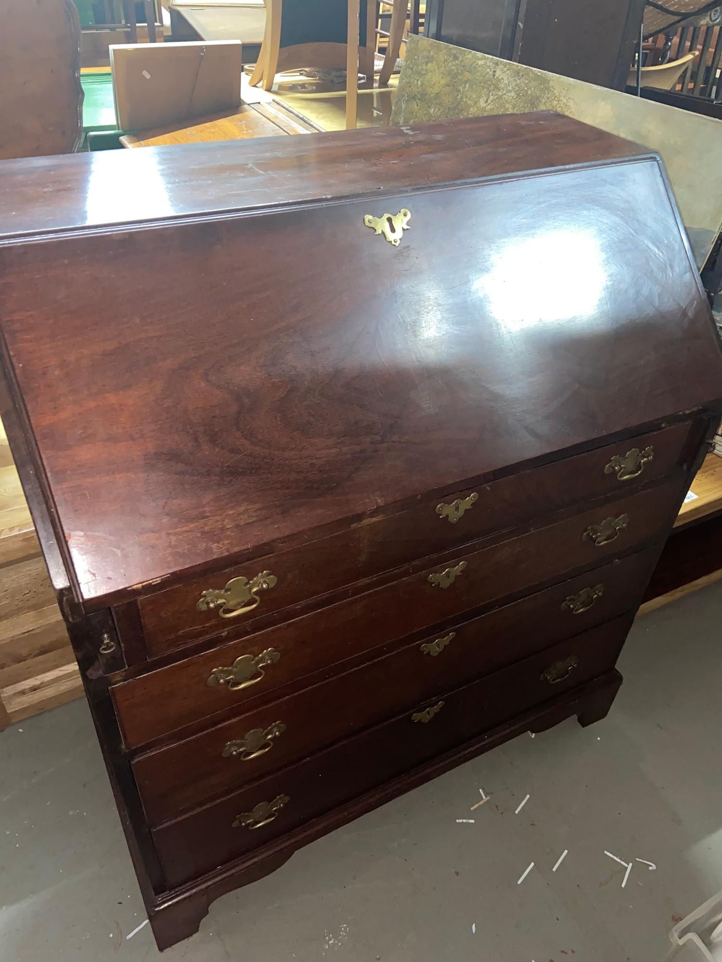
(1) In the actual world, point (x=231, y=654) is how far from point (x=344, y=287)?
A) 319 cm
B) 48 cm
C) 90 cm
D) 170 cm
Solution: B
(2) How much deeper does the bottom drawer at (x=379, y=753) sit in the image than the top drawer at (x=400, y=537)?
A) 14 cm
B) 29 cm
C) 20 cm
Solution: B
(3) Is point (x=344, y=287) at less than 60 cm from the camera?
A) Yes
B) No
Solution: B
